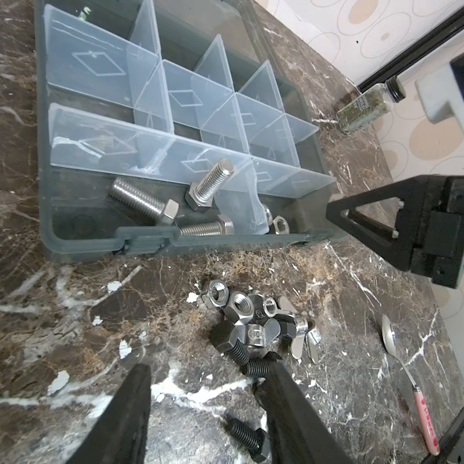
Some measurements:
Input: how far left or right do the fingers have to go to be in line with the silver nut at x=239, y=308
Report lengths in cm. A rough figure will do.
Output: Estimate: 3 centimeters right.
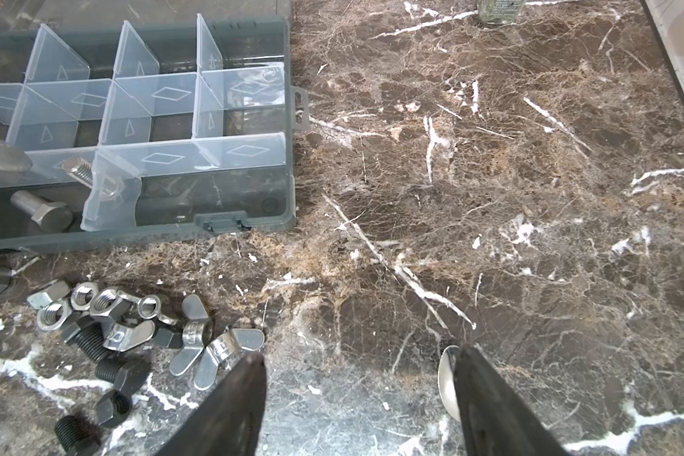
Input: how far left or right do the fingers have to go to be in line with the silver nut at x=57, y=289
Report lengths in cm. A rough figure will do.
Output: Estimate: 24 centimeters left.
